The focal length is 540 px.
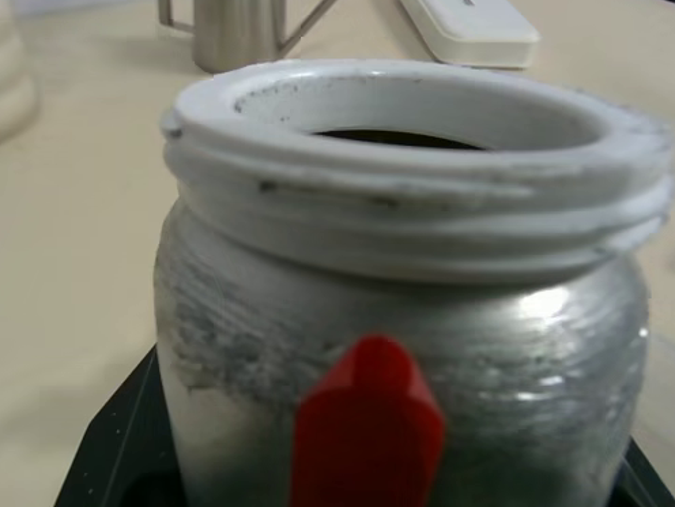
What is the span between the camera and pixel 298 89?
70 mm

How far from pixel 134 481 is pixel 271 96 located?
0.158ft

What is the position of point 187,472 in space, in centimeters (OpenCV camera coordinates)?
(-1.7, 2.5, 5.9)

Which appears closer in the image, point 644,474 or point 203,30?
point 644,474

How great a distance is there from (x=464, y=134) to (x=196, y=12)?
16.18 inches

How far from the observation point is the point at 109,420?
6.3cm

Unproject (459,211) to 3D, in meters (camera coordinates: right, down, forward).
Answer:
(0.013, -0.005, 0.061)

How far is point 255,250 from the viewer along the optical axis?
0.199ft

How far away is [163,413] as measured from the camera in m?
0.064

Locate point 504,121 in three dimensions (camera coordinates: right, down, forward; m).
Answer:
(0.021, -0.016, 0.069)

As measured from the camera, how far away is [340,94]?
0.234 feet

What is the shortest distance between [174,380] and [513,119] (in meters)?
0.052

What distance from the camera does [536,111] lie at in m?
0.068

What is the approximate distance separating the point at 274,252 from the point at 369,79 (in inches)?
1.06

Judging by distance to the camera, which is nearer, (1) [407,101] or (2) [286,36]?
(1) [407,101]

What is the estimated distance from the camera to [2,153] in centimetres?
33.9

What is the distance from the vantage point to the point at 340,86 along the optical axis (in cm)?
7.1

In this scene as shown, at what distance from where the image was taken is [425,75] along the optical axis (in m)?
0.071

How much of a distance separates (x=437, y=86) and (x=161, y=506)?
6.1cm

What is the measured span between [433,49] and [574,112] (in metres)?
0.482
